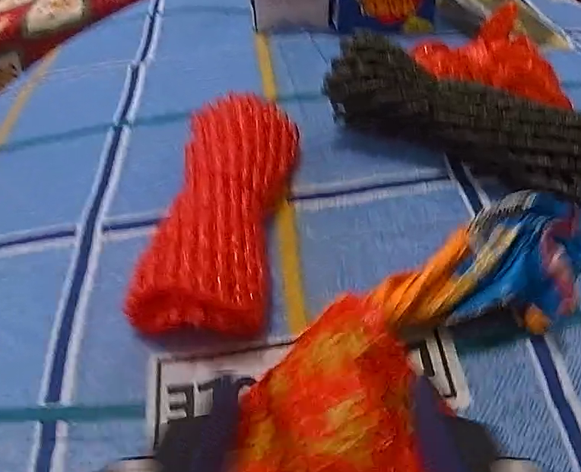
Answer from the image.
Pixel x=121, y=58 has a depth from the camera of 289 millimetres.
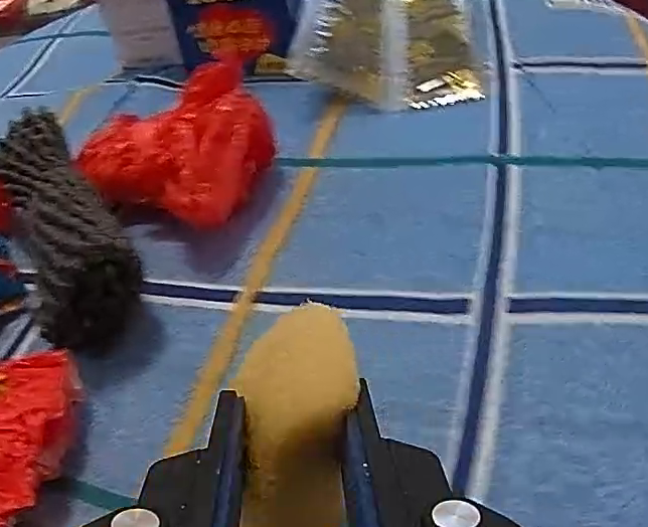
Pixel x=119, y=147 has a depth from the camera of 237 millimetres.
